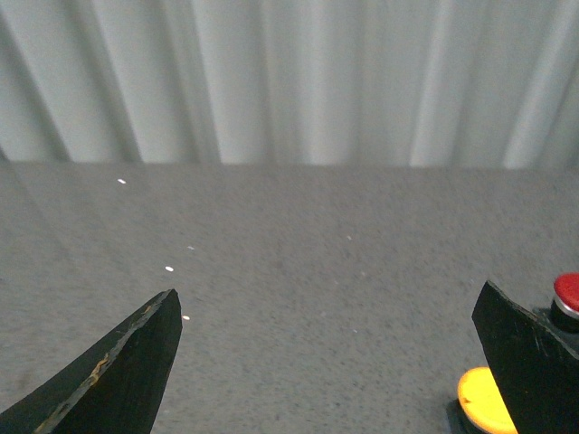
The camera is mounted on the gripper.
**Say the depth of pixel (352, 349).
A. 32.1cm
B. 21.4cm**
A. 32.1cm

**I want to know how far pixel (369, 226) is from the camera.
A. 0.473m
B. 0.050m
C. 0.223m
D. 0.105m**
A. 0.473m

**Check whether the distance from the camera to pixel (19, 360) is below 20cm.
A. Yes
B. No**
B. No

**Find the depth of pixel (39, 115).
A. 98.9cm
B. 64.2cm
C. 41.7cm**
B. 64.2cm

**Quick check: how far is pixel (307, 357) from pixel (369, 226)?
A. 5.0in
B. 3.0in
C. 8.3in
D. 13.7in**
C. 8.3in

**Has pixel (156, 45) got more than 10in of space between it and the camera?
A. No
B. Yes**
B. Yes

